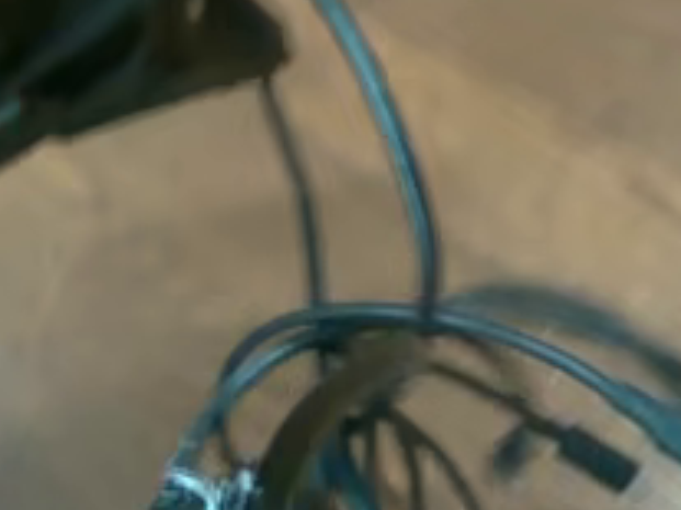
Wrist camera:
Point [593, 4] and point [70, 156]: which of them is farther from the lens?
Answer:
The farther one is point [70, 156].
Find the distance between point [432, 235] and the camera. In centimeters, please.
Answer:
It's 46.7 cm away.
Depth reading at point [370, 488]? In centimeters, please.
Answer:
That's 42.6 cm.
